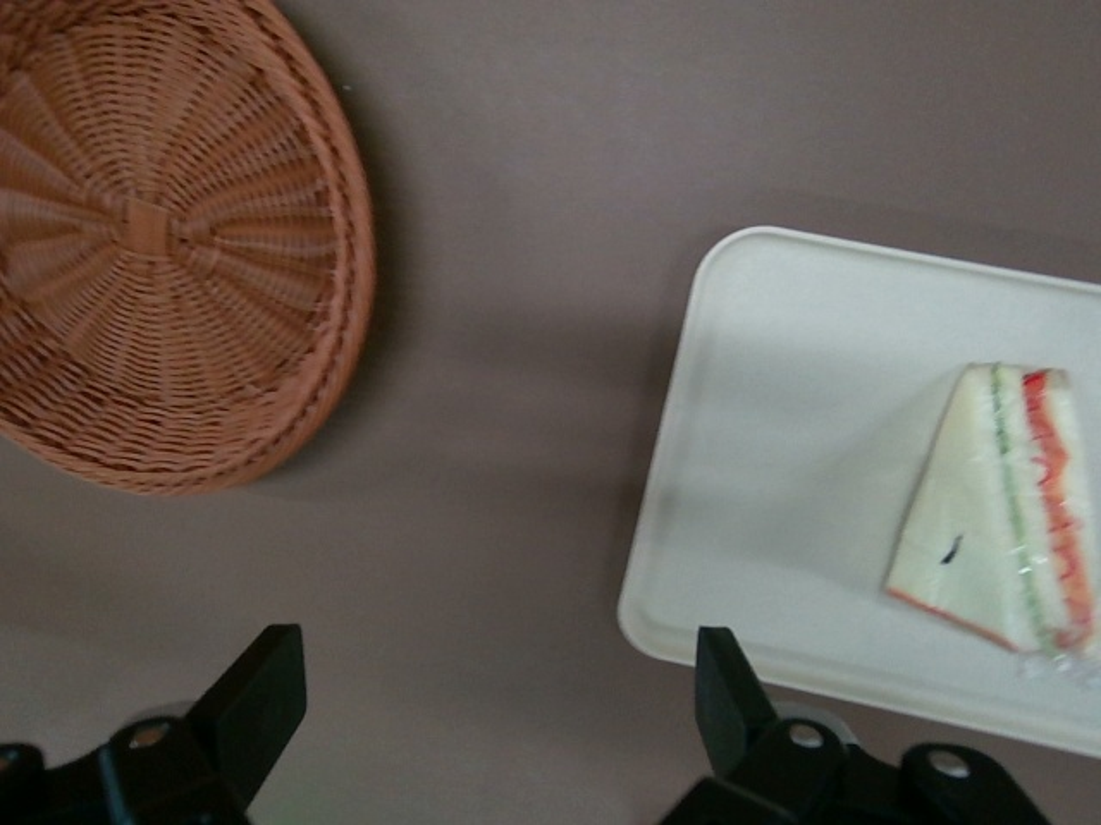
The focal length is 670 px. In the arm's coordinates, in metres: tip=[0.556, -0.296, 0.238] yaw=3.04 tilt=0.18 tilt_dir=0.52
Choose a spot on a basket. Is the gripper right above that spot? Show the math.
Basket: at (190, 244)
Going straight down, the gripper lands at: (589, 404)
Error right in the picture ≈ -0.225 m
Error up in the picture ≈ 0.093 m
Picture right, in the arm's axes = (cos(yaw), sin(yaw)) = (cos(3.04), sin(3.04)) = (-0.995, 0.101)
Picture up, in the arm's axes = (-sin(yaw), cos(yaw)) = (-0.101, -0.995)
Move = error right × picture right + error up × picture up = -0.225 × (-0.995, 0.101) + 0.093 × (-0.101, -0.995) = (0.214, -0.115) m
Target = tip + move = (0.556, -0.296) + (0.214, -0.115) = (0.770, -0.411) m
Length of the move = √(0.214² + (-0.115)²) = 0.243 m
Lined up (within 0.02 m)? 0.243 ≥ 0.02, so no
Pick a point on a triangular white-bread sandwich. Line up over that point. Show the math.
Triangular white-bread sandwich: at (995, 554)
Going straight down, the gripper lands at: (589, 404)
Error right in the picture ≈ 0.200 m
Error up in the picture ≈ -0.054 m
Picture right, in the arm's axes = (cos(yaw), sin(yaw)) = (cos(3.04), sin(3.04)) = (-0.995, 0.101)
Picture up, in the arm's axes = (-sin(yaw), cos(yaw)) = (-0.101, -0.995)
Move = error right × picture right + error up × picture up = 0.200 × (-0.995, 0.101) + (-0.054) × (-0.101, -0.995) = (-0.194, 0.074) m
Target = tip + move = (0.556, -0.296) + (-0.194, 0.074) = (0.362, -0.222) m
Length of the move = √((-0.194)² + 0.074²) = 0.208 m
Lined up before the move (within 0.02 m)? 0.208 ≥ 0.02, so no
